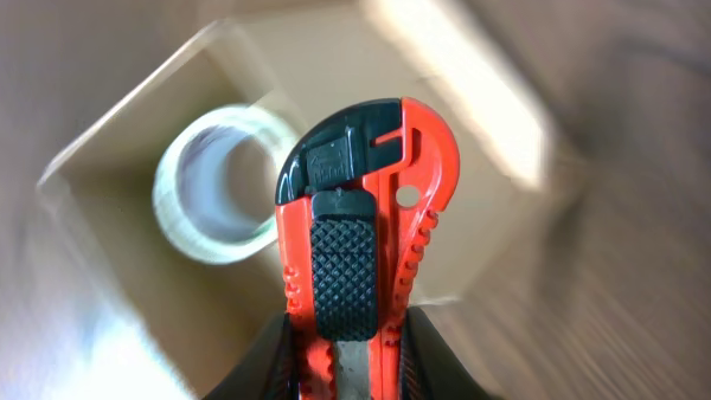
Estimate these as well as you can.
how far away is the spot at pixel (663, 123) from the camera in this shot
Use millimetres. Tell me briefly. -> The spot at pixel (663, 123) has a depth from the camera of 271 millimetres.
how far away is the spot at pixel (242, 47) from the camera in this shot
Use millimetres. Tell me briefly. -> The spot at pixel (242, 47) has a depth from the camera of 231 millimetres.
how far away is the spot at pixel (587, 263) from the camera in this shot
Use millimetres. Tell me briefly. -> The spot at pixel (587, 263) has a depth from the camera of 277 millimetres.
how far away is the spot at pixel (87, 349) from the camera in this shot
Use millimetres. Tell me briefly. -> The spot at pixel (87, 349) has a depth from the camera of 336 millimetres.
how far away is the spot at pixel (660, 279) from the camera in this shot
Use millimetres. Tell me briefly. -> The spot at pixel (660, 279) has a depth from the camera of 269 millimetres.
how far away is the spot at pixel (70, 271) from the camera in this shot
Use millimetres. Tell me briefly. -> The spot at pixel (70, 271) has a depth from the camera of 340 millimetres.
